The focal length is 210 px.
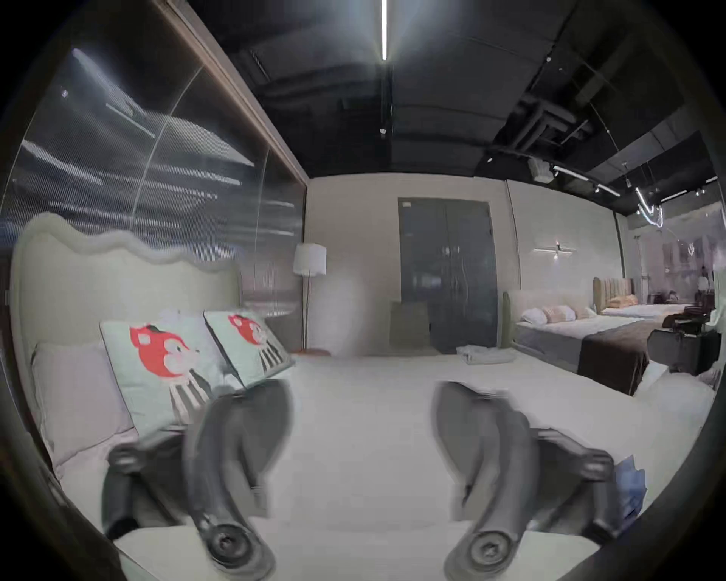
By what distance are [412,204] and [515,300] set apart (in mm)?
2026

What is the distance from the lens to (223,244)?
133.6cm

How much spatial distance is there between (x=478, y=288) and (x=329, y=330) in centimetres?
219.6

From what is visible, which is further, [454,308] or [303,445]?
[454,308]

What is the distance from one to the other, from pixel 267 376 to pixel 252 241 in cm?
132.2

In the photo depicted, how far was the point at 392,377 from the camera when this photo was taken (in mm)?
960

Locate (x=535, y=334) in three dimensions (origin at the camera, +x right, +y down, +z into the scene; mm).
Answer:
(2031, 523, 1987)

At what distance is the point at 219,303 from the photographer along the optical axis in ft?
3.946

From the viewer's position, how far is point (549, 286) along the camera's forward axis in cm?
265.3

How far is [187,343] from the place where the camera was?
1.821 ft

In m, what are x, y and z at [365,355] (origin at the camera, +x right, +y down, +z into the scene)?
(0.018, 0.891, 2.848)

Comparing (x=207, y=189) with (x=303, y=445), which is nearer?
(x=303, y=445)

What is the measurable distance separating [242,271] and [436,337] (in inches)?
98.49

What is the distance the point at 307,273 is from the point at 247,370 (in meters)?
1.578

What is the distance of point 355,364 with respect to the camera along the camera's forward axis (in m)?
1.181

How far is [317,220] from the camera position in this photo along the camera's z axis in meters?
3.009

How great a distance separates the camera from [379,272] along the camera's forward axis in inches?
114.64

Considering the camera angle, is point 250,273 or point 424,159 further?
point 424,159

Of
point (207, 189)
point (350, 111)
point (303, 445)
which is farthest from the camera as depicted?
point (350, 111)

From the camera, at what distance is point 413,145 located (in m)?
2.321

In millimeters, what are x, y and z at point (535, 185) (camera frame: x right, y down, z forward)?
(3073, -1868, 2743)

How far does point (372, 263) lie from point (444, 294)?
1.092 metres

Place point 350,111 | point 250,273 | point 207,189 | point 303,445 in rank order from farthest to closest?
point 350,111
point 250,273
point 207,189
point 303,445
